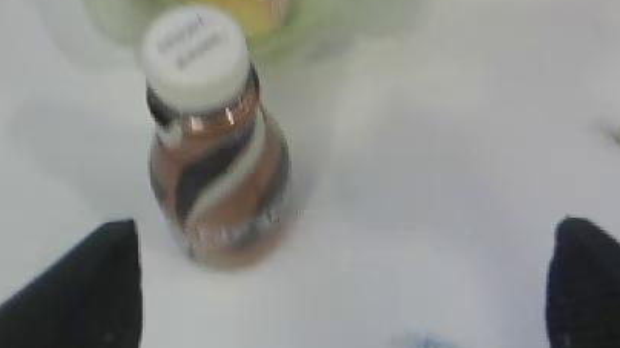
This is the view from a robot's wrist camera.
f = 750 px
<question>Is the gripper going to be short of the coffee at [215, 137] even after moving 90 mm in the direction it points? True or false?</question>
<answer>true</answer>
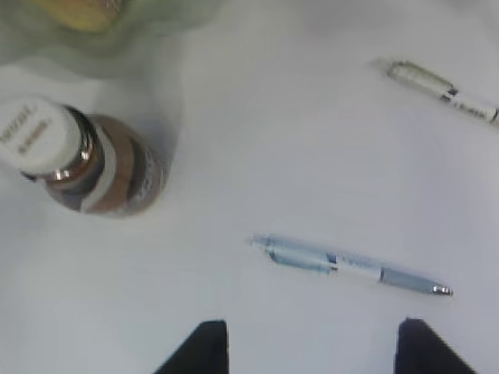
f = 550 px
<question>Is the gripper going to be short of the blue pen even after moving 200 mm in the direction it points? True or false?</question>
<answer>true</answer>
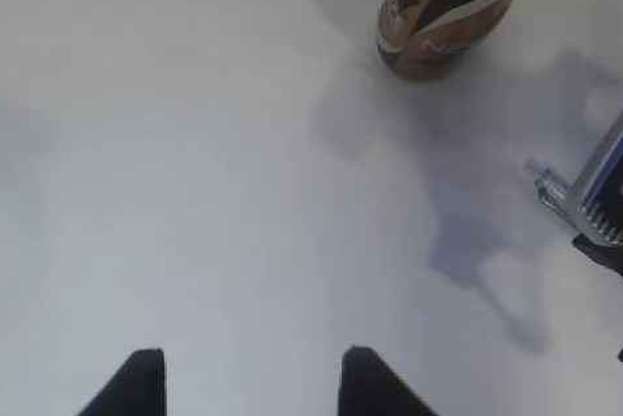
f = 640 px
<question>Is the gripper going to be short of the coffee at [447, 3] even after moving 100 mm in the direction it points? True or false?</question>
<answer>true</answer>
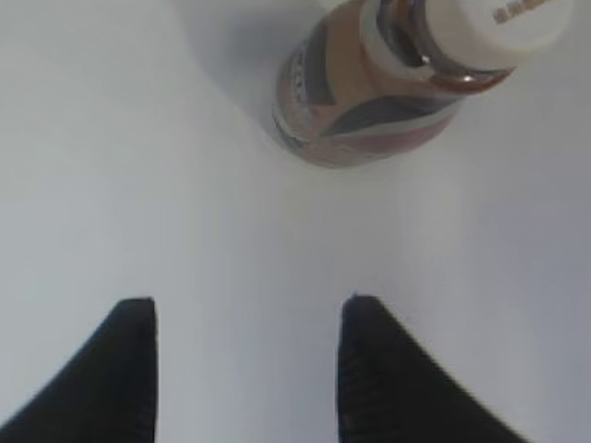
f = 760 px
<question>Is the gripper going to be short of the Nescafe coffee bottle at [406, 56] even after moving 50 mm in the direction it points? True or false?</question>
<answer>true</answer>
